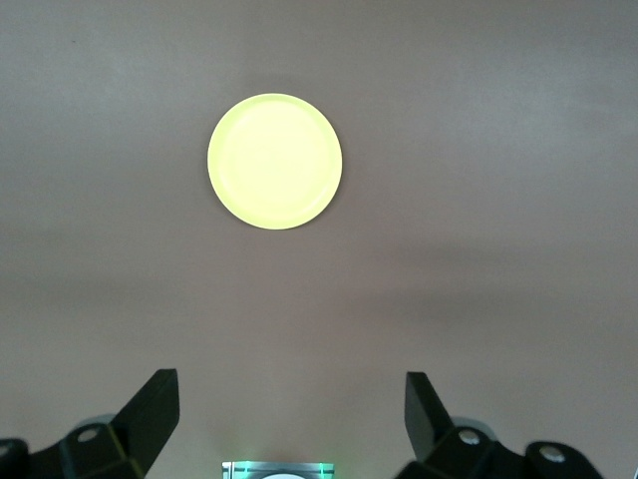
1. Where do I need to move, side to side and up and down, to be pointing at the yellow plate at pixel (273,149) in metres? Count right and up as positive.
(-0.05, +0.14)
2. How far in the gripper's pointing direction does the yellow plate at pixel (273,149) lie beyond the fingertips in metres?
0.40
